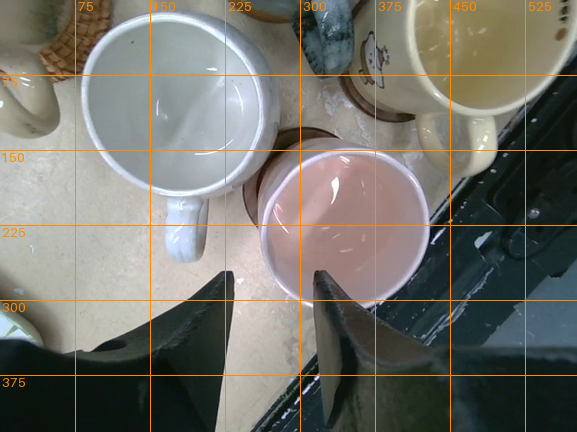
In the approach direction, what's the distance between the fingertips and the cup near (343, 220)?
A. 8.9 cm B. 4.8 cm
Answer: A. 8.9 cm
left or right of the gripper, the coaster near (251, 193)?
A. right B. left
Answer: B. left
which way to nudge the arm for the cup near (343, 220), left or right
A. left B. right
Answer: B. right
